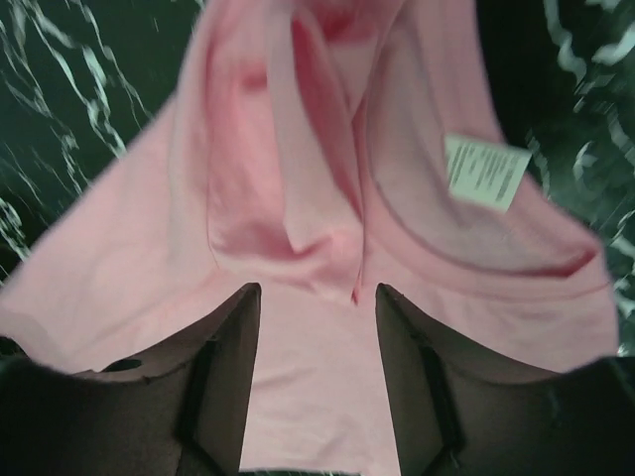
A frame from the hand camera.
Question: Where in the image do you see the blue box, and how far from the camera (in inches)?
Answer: I don't see any blue box in this image.

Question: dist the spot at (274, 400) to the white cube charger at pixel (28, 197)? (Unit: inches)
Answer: I can't find the white cube charger in this picture.

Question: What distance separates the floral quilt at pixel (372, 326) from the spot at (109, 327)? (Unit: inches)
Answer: The camera can't see the floral quilt from here.

